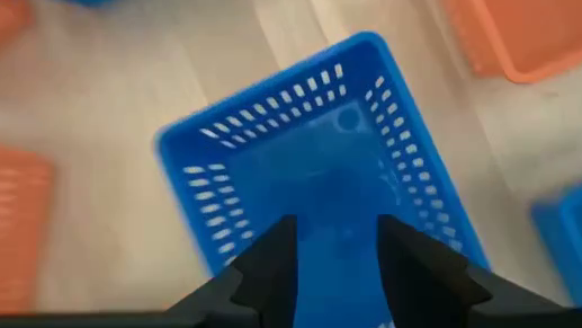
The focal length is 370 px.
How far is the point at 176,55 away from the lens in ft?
0.771

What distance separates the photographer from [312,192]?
21.1 centimetres

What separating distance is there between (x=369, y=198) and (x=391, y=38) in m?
0.094

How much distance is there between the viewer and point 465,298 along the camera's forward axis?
59 millimetres

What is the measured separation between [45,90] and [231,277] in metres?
0.248

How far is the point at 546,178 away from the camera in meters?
0.192

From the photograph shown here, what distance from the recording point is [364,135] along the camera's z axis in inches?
8.16

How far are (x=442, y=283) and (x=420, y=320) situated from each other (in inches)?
0.56

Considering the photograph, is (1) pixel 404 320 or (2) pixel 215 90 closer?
(1) pixel 404 320

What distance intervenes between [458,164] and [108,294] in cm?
23.0

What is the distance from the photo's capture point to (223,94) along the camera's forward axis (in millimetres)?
228

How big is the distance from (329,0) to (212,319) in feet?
0.717

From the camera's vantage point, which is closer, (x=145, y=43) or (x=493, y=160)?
(x=493, y=160)

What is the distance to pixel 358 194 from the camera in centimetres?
20.7

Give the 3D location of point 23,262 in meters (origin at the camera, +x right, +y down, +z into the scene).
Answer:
(-0.168, 0.062, 0.232)

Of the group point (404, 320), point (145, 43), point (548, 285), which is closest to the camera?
point (404, 320)

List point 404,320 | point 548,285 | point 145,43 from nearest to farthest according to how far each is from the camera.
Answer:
point 404,320 < point 548,285 < point 145,43

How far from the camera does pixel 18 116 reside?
252mm

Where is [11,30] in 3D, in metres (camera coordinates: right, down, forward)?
(-0.180, -0.086, 0.244)

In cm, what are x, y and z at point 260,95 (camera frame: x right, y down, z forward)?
(-1.3, -3.0, 16.1)

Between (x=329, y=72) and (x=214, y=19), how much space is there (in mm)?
103

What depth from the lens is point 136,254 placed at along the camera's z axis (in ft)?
0.764
